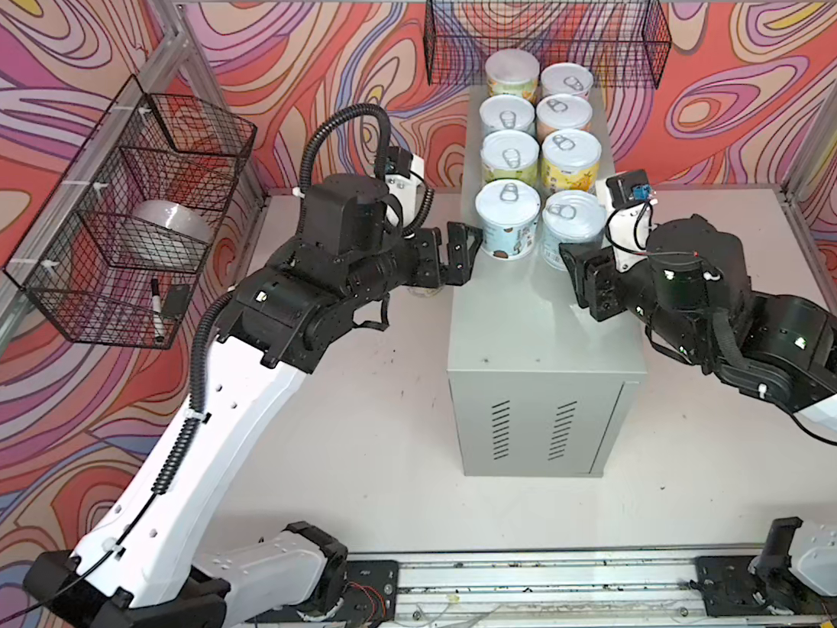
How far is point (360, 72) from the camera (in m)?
1.061
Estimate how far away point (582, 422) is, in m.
0.687
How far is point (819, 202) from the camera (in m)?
1.198
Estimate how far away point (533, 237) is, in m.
0.670
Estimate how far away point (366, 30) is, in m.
0.999
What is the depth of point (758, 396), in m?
0.438
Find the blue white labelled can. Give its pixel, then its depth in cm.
(499, 111), 76.0 cm
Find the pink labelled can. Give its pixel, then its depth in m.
(557, 78), 0.811 m
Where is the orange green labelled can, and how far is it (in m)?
(510, 72), 0.786 m
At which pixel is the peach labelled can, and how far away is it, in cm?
(554, 111), 76.3 cm
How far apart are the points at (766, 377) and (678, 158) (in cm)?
88.0
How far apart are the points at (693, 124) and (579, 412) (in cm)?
74.6
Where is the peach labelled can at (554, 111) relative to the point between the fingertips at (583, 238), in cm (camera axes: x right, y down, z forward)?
-2.2, -17.4, 12.0
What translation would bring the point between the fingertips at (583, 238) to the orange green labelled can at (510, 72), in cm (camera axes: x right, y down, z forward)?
-8.2, -23.5, 14.4
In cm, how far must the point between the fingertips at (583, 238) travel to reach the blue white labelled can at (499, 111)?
23.2
